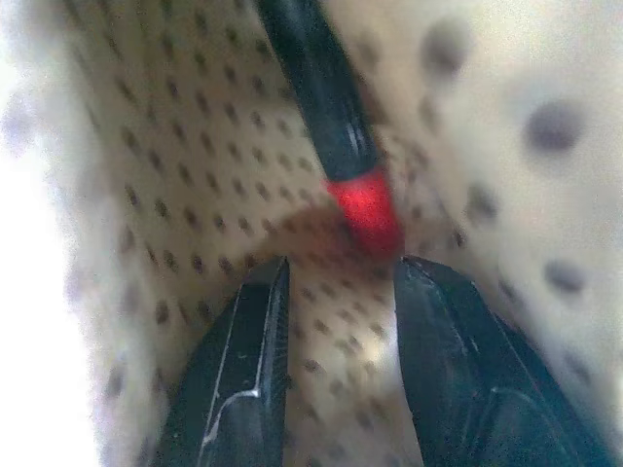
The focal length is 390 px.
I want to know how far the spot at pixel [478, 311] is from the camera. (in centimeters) The camera is separated from the spot at pixel [478, 311] by 6.7 centimeters.
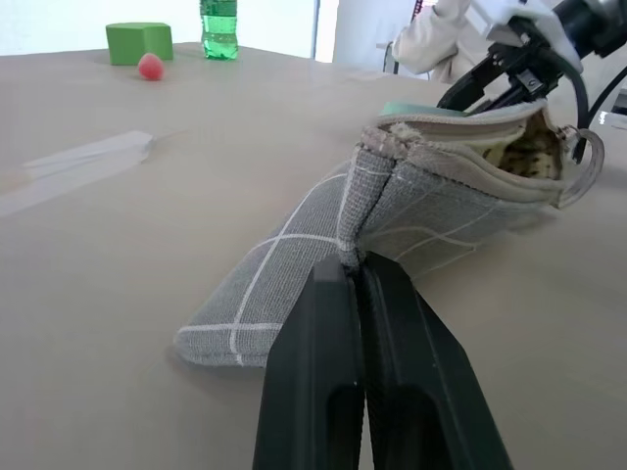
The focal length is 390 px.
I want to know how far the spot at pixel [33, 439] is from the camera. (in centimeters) The camera is separated from the spot at pixel [33, 439] by 11.3 centimeters.
